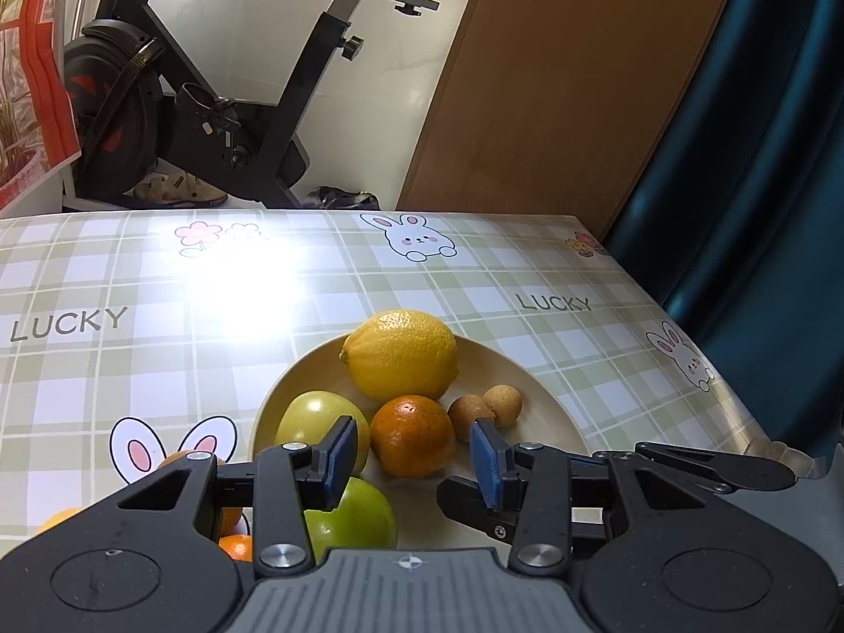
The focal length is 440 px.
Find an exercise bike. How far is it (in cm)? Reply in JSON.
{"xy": [243, 146], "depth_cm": 87.5}
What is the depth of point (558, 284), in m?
0.422
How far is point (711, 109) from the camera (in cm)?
41.6
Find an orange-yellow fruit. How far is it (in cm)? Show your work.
Position in the image: (412, 431)
Edges: (412, 395), (412, 477)
Span in pixels = 477 - 395 = 82 px
Physical span: about 4.1 cm
Distance = focal length * physical span / span in pixels = 440 * 4.1 / 82 = 22.0 cm
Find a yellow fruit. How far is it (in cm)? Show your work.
Position in the image: (402, 352)
Edges: (340, 358), (455, 352)
Span in pixels = sqrt((455 - 340)^2 + (358 - 352)^2) = 115 px
Physical span: about 6.2 cm
Distance = focal length * physical span / span in pixels = 440 * 6.2 / 115 = 23.7 cm
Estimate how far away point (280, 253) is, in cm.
33.6
